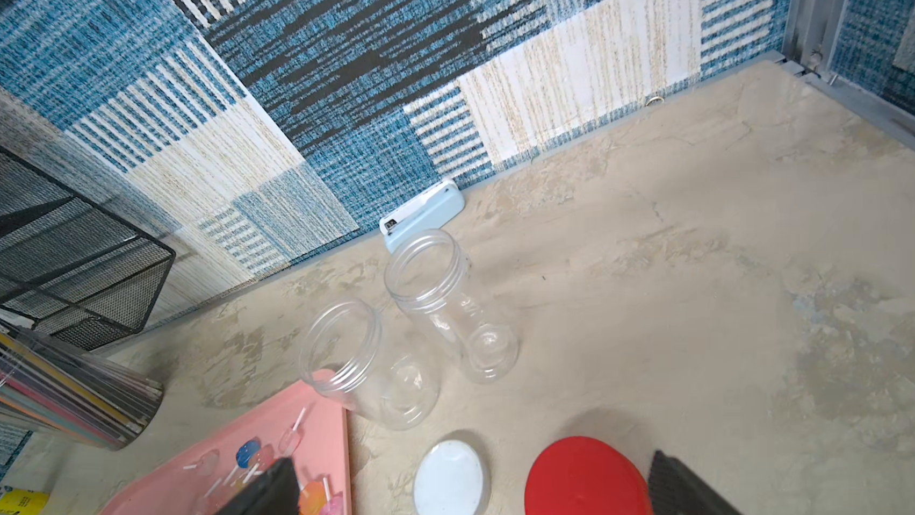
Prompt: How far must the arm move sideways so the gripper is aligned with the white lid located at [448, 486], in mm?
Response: 20mm left

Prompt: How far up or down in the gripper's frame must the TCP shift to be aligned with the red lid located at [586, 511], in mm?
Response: 104mm down

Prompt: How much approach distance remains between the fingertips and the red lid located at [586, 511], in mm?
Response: 60mm

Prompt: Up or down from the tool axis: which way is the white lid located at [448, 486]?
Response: down

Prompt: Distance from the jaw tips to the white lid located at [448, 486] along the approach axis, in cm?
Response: 10.2cm

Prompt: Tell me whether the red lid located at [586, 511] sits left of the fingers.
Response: nope

